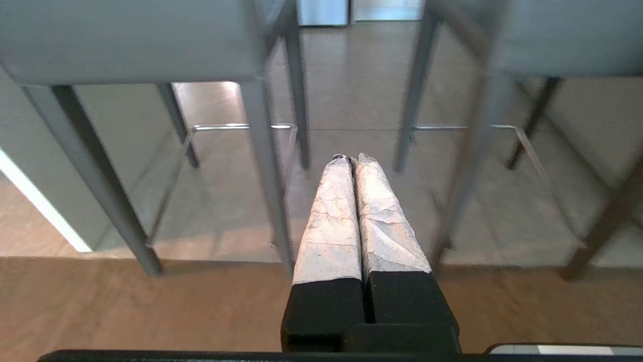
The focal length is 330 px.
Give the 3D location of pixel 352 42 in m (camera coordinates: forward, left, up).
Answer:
(2.006, -0.181, 0.877)

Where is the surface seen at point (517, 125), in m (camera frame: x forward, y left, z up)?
(1.315, -0.784, 0.241)

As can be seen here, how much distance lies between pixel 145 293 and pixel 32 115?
0.496 metres

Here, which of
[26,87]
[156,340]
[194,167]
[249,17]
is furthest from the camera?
[194,167]

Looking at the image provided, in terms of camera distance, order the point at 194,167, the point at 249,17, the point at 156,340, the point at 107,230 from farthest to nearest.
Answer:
the point at 194,167 > the point at 107,230 > the point at 156,340 > the point at 249,17

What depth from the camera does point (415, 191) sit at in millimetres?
1078

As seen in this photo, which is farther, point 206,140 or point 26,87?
point 206,140

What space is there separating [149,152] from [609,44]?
1.283 m

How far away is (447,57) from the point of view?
1.817 m

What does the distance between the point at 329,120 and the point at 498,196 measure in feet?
2.333

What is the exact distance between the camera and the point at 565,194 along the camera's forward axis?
1.047 meters

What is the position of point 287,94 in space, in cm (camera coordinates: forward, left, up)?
(157.4, 17.5, 43.9)

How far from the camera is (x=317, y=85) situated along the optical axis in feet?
5.314

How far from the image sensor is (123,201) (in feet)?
2.298

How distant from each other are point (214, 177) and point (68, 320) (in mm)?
560

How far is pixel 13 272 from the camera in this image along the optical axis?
884 millimetres

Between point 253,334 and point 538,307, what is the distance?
68.8 centimetres

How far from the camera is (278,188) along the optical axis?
0.639 meters

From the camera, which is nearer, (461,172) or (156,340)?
(461,172)

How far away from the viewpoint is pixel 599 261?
873 mm

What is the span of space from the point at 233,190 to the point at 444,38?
168.6 cm

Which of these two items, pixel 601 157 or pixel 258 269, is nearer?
pixel 258 269

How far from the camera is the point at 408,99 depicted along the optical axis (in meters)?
0.935
